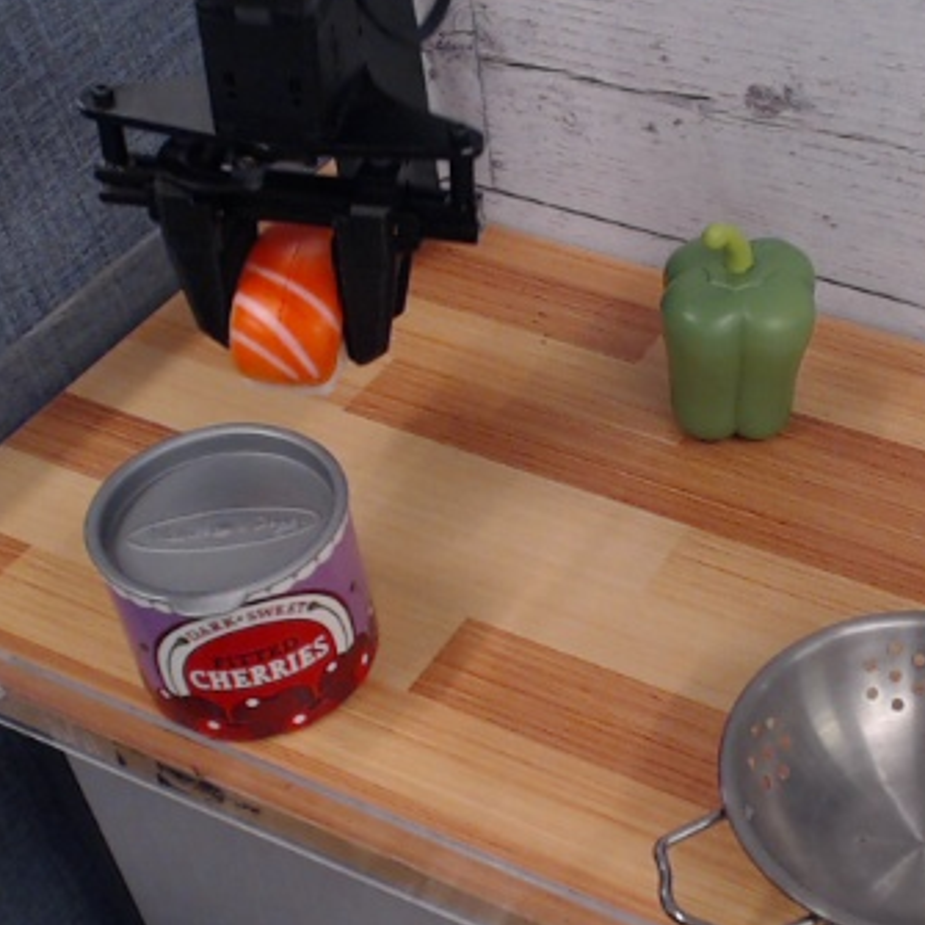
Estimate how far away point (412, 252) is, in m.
0.461
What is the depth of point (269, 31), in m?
0.396
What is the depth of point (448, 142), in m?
0.422
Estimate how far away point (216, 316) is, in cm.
45.5
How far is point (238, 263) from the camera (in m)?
0.460
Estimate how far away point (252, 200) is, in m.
0.437
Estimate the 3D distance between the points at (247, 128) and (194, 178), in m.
0.024
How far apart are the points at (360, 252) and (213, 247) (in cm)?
4.0
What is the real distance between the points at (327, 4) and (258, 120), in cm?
3.3
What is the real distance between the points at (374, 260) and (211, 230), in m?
0.043
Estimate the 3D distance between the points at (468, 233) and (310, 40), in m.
0.063
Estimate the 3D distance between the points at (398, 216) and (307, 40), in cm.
5.0
